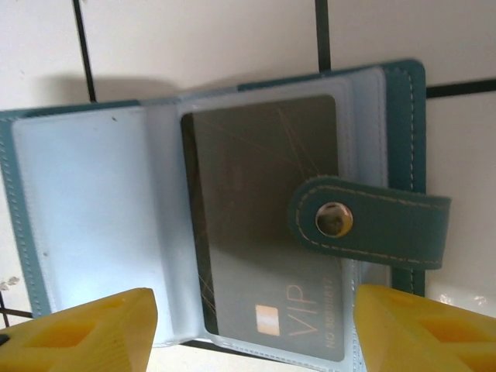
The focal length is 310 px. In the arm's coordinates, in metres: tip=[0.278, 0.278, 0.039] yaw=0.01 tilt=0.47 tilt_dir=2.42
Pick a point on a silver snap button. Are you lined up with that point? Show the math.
Silver snap button: at (333, 219)
Going straight down, the gripper lands at: (270, 280)
Offset right in the image ≈ 0.023 m
Offset up in the image ≈ 0.027 m
Image right, in the arm's axes = (cos(yaw), sin(yaw)) = (cos(0.01), sin(0.01)) = (1.000, 0.010)
Image up, in the arm's axes = (-sin(yaw), cos(yaw)) = (-0.010, 1.000)
Move = offset right × image right + offset up × image up = 0.023 × (1.000, 0.010) + 0.027 × (-0.010, 1.000) = (0.023, 0.027) m
New position = tip + move = (0.278, 0.278) + (0.023, 0.027) = (0.301, 0.305) m
Distance to move = √(0.023² + 0.027²) = 0.035 m
Lined up (within 0.02 m)? 0.035 ≥ 0.02, so no
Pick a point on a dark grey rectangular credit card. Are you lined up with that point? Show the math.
Dark grey rectangular credit card: at (255, 201)
Going straight down, the gripper lands at: (270, 280)
Offset right in the image ≈ -0.004 m
Offset up in the image ≈ 0.028 m
Image right, in the arm's axes = (cos(yaw), sin(yaw)) = (cos(0.01), sin(0.01)) = (1.000, 0.010)
Image up, in the arm's axes = (-sin(yaw), cos(yaw)) = (-0.010, 1.000)
Move = offset right × image right + offset up × image up = -0.004 × (1.000, 0.010) + 0.028 × (-0.010, 1.000) = (-0.004, 0.028) m
New position = tip + move = (0.278, 0.278) + (-0.004, 0.028) = (0.274, 0.306) m
Distance to move = √((-0.004)² + 0.028²) = 0.028 m
Lined up (within 0.02 m)? 0.028 ≥ 0.02, so no
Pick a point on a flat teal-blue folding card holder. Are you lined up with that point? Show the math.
Flat teal-blue folding card holder: at (403, 131)
Going straight down, the gripper lands at: (270, 280)
Offset right in the image ≈ 0.041 m
Offset up in the image ≈ 0.051 m
Image right, in the arm's axes = (cos(yaw), sin(yaw)) = (cos(0.01), sin(0.01)) = (1.000, 0.010)
Image up, in the arm's axes = (-sin(yaw), cos(yaw)) = (-0.010, 1.000)
Move = offset right × image right + offset up × image up = 0.041 × (1.000, 0.010) + 0.051 × (-0.010, 1.000) = (0.040, 0.051) m
New position = tip + move = (0.278, 0.278) + (0.040, 0.051) = (0.318, 0.329) m
Distance to move = √(0.040² + 0.051²) = 0.065 m
Lined up (within 0.02 m)? 0.065 ≥ 0.02, so no
